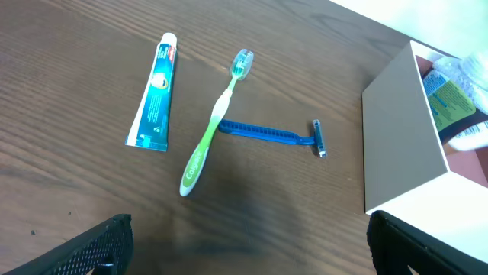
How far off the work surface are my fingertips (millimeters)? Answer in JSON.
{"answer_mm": 108}

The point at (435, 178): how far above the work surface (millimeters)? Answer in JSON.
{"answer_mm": 84}

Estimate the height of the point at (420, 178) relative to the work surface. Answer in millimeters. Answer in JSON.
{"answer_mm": 71}

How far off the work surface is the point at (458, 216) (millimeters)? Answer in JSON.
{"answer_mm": 56}

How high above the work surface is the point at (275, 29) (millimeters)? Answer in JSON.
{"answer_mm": 0}

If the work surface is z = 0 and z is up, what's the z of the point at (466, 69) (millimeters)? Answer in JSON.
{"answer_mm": 110}

